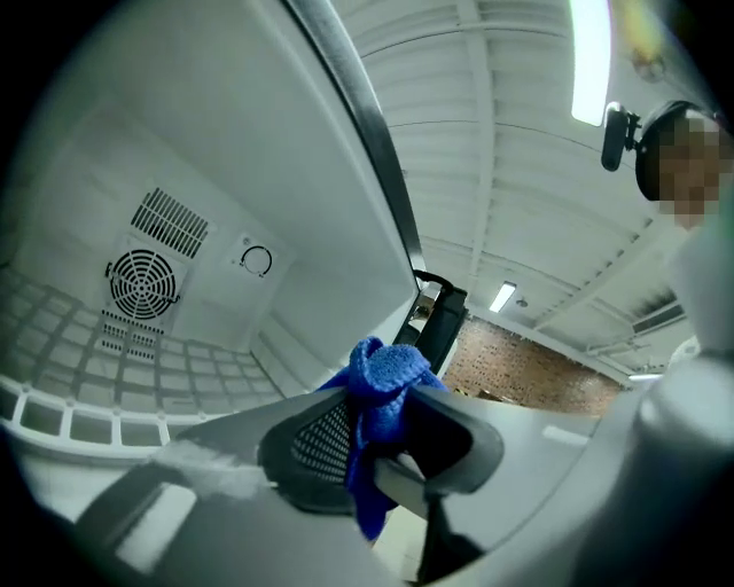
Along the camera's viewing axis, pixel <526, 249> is 169.8cm out.
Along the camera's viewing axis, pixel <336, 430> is 7.5cm out.
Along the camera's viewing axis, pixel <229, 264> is 19.1cm out.
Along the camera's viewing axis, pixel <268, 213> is 16.3cm out.
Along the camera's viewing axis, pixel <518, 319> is 295.2cm out.
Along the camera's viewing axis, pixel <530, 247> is 163.6cm out.
